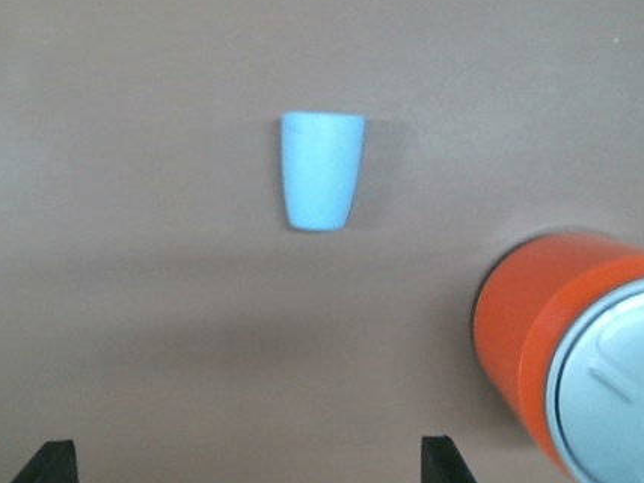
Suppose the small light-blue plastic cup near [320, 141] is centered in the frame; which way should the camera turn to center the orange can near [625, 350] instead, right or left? Right
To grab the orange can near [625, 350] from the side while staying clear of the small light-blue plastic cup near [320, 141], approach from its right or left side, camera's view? Right
